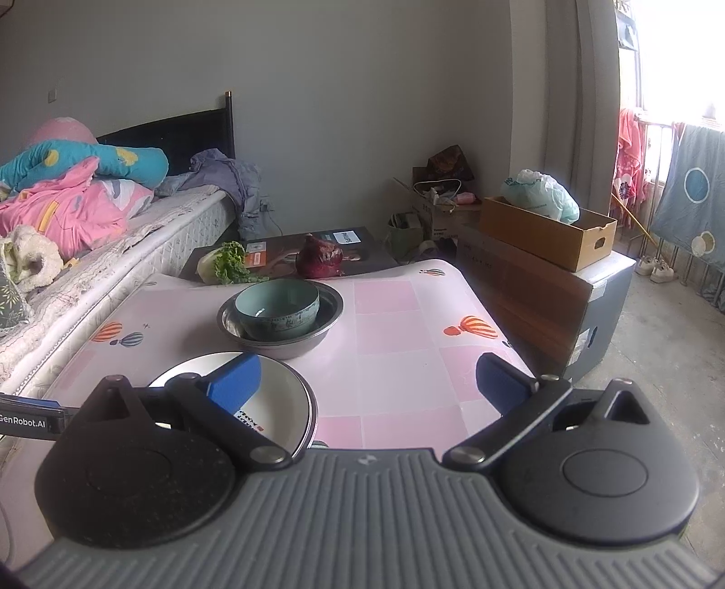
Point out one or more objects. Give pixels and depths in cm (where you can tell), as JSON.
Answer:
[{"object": "steel basin", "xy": [282, 346], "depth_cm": 37.2}, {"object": "teal bowl", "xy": [278, 308]}, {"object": "cardboard box", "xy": [548, 231], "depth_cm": 85.2}, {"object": "white plate", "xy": [271, 399], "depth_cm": 31.8}]

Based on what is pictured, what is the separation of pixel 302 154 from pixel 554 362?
1.649 m

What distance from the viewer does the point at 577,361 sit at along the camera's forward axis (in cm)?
87.9

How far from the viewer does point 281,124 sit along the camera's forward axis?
5.775ft

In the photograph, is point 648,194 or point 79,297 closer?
point 79,297

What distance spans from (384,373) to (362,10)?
79.12 inches

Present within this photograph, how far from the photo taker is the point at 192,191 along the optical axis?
51.63 inches

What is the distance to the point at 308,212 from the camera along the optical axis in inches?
78.23

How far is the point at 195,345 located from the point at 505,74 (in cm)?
157.8

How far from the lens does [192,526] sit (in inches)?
1.35

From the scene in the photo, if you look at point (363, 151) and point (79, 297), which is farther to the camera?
point (363, 151)

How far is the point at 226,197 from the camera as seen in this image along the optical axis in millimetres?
1632

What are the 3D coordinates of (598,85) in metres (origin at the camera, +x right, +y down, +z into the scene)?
(0.957, -0.786, 0.990)

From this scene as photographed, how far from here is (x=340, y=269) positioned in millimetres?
782

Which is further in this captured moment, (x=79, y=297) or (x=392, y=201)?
(x=392, y=201)

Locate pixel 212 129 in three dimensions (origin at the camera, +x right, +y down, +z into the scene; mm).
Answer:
(-888, -841, 1673)

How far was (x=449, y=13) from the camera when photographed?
1559mm

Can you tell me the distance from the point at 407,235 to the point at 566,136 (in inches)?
37.39
